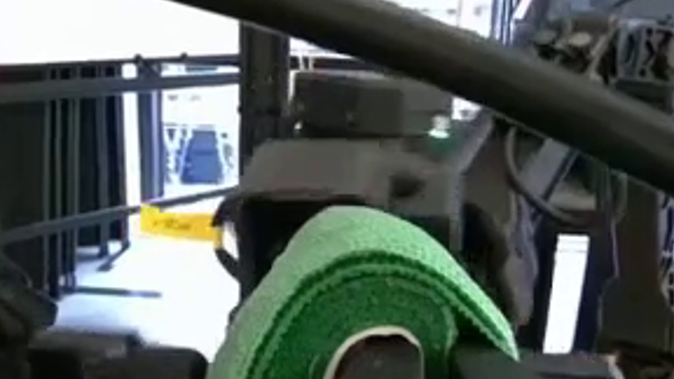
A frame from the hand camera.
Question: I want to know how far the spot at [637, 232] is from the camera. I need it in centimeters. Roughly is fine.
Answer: Seen from the camera, the spot at [637, 232] lies at a depth of 61 cm.

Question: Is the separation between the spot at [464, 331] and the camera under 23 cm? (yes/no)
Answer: yes

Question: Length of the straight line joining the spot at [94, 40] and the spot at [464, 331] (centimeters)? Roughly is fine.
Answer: The direct distance between the spot at [94, 40] and the spot at [464, 331] works out to 282 cm.

